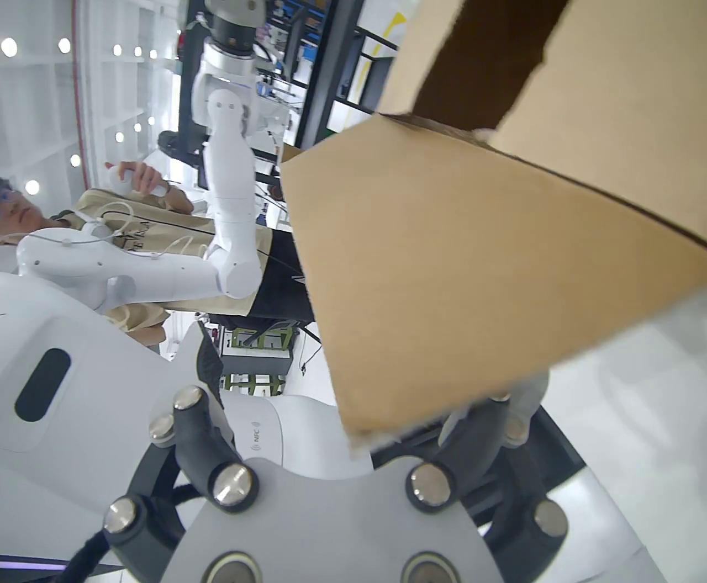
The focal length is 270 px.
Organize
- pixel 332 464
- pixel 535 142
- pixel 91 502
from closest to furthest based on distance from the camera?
pixel 535 142 < pixel 91 502 < pixel 332 464

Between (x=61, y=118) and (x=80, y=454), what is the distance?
542.1cm

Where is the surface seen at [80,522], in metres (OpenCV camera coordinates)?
(-0.216, 0.186, 0.205)

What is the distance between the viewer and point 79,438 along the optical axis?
219 millimetres

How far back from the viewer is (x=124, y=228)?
75.6 centimetres

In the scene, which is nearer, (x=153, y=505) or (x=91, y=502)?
(x=153, y=505)

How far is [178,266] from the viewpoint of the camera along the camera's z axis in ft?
1.611

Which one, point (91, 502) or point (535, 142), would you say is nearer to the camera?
point (535, 142)

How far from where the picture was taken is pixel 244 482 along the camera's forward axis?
0.056 metres

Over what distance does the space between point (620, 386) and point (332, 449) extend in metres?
0.336

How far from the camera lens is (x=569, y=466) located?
0.214 m

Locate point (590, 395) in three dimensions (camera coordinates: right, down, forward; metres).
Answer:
(0.209, 0.081, 0.209)

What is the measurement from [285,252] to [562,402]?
879 mm

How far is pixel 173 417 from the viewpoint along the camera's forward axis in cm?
7.5

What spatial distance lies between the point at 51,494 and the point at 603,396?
45.0cm

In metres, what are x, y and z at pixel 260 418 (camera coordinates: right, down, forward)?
(-0.112, 0.170, 0.376)

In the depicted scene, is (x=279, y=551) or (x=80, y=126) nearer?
(x=279, y=551)

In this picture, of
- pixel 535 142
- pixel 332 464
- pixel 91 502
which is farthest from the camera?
pixel 332 464

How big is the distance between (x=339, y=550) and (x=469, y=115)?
1.265 feet

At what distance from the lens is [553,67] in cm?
10.7

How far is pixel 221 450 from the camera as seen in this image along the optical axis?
67 millimetres

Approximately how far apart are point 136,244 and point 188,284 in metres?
0.432

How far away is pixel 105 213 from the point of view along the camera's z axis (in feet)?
2.401
